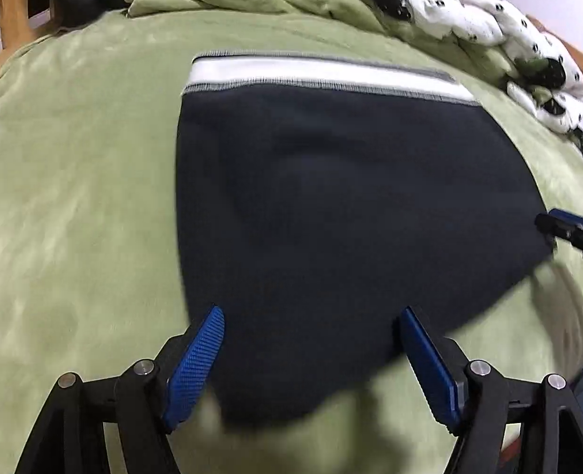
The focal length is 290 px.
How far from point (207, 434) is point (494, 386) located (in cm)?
11.8

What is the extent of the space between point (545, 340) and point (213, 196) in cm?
28.3

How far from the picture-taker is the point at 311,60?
0.790 ft

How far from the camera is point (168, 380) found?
6.9 cm

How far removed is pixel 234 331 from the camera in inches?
5.08

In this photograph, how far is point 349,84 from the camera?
0.771 ft

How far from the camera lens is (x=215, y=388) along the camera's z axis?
0.117 meters

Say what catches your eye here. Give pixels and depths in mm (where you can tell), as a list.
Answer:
- green blanket (62, 198)
- pants (345, 189): 173 mm

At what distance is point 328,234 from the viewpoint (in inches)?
6.20

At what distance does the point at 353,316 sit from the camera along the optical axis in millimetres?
137

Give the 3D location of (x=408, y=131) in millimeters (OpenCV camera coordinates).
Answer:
(95, -87, 213)

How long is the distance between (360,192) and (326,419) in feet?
0.429

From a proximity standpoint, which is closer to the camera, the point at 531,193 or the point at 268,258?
the point at 268,258

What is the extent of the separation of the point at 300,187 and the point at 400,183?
70mm

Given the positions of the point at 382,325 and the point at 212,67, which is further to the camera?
the point at 212,67

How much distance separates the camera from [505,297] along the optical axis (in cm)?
18.2

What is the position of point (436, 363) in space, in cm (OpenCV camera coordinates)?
(4.4, 4.0, 7.6)

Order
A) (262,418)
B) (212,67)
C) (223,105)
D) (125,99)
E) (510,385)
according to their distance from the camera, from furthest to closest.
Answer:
(125,99), (212,67), (223,105), (262,418), (510,385)
